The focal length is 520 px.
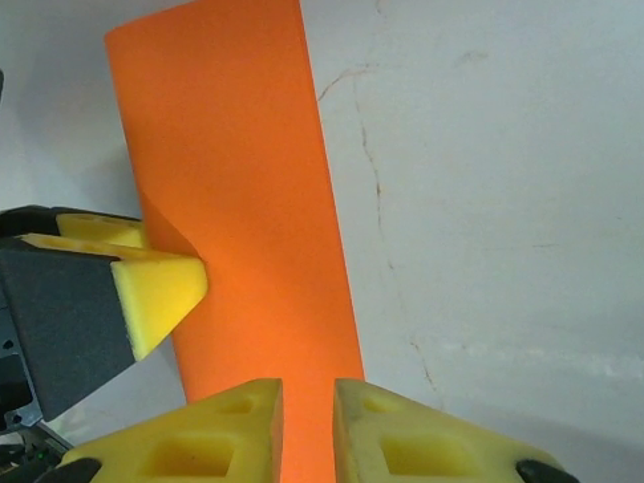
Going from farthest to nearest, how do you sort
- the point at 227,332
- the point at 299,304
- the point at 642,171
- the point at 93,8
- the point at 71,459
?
1. the point at 93,8
2. the point at 227,332
3. the point at 299,304
4. the point at 642,171
5. the point at 71,459

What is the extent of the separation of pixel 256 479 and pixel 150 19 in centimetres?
20.1

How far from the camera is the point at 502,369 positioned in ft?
0.457

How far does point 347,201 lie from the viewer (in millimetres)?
162

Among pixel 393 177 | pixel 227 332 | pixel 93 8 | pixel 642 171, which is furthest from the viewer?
pixel 93 8

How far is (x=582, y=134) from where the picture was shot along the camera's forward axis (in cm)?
11.2

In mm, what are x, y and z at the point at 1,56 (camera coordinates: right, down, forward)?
(-223, -129, 347)

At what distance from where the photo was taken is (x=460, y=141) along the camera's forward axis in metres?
0.131

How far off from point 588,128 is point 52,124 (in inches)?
11.91

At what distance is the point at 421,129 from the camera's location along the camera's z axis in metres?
0.138

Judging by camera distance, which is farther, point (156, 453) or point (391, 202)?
point (391, 202)

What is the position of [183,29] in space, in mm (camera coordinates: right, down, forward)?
(-54, -82, 196)

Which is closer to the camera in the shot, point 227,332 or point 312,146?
point 312,146

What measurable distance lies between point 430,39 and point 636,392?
9.4 cm

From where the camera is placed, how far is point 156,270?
7.06 inches

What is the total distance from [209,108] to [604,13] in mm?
137

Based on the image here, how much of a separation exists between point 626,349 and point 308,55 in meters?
0.115

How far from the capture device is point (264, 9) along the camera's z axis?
0.165 meters

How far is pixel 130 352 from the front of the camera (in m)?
0.173

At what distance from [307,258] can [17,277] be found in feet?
0.303

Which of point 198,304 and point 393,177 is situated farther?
point 198,304

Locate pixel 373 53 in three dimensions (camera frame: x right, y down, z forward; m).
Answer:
(0.014, -0.052, 0.141)

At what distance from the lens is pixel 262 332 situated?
20.2 centimetres
